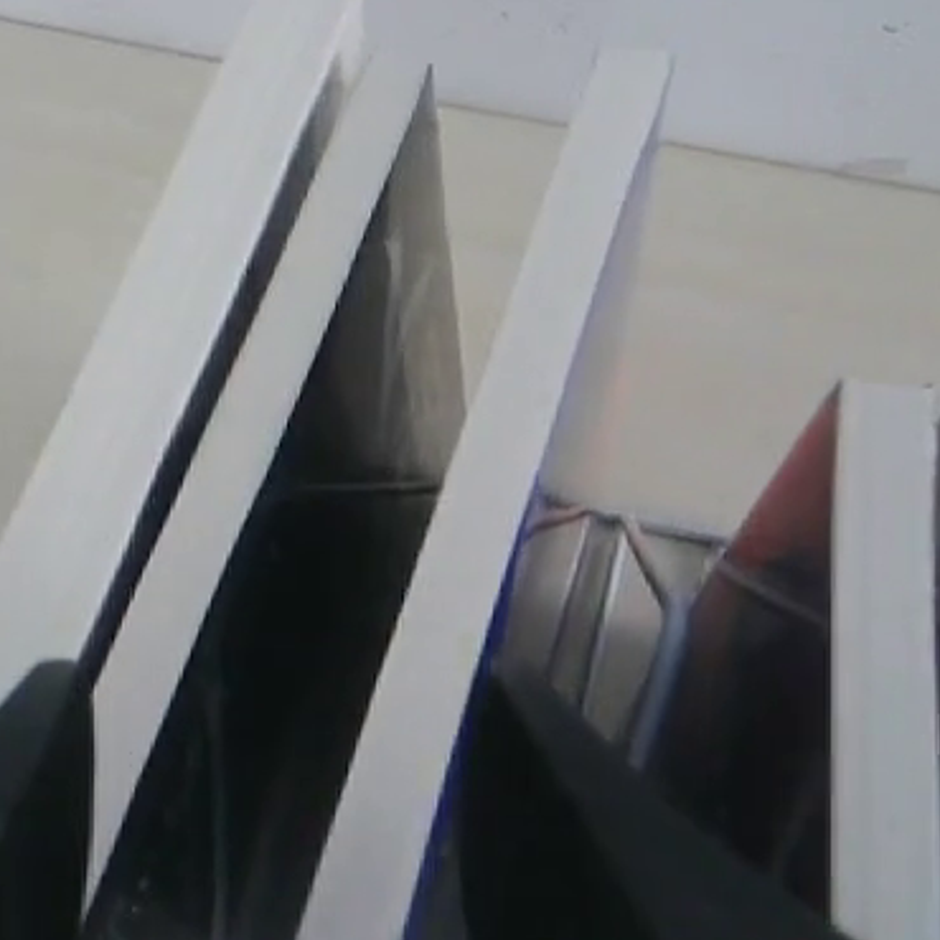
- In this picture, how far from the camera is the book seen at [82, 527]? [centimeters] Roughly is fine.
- Around 17 cm.
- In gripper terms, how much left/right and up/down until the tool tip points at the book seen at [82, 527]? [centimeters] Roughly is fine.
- 3 cm to the left, 0 cm up.
